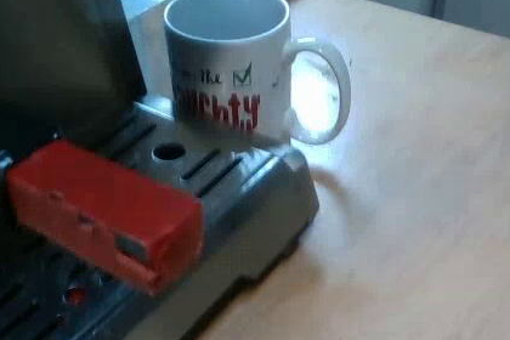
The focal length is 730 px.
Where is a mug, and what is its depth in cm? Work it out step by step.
Location: (231, 64)
Endpoints: (169, 61), (347, 67)
Apparent size = √((347 - 169)² + (67 - 61)²) = 178 px
True size ≈ 11.3 cm
Depth = focal length · true size / apparent size = 730 · 11.3 / 178 = 46.3 cm
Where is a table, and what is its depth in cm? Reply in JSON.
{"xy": [428, 271], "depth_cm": 43.1}
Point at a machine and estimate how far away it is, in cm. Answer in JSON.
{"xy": [15, 28], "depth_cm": 36.2}
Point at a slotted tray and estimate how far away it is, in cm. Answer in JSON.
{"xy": [251, 210], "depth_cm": 39.4}
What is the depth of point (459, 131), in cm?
53.6
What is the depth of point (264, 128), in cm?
48.8
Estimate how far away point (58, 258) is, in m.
0.362
